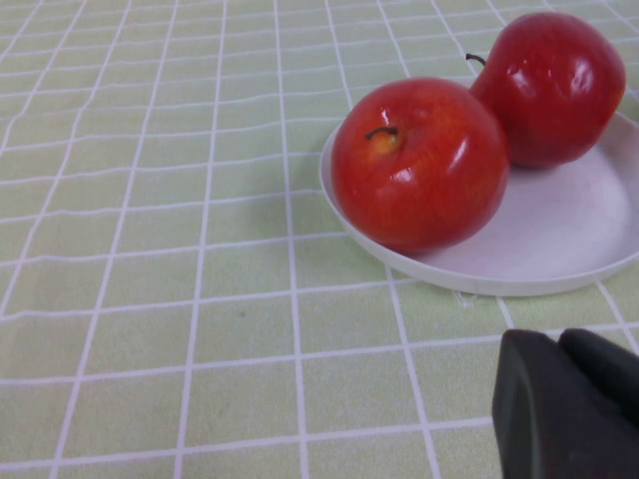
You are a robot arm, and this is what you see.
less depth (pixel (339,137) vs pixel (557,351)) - pixel (557,351)
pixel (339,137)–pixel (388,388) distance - 5 inches
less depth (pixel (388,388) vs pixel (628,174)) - pixel (388,388)
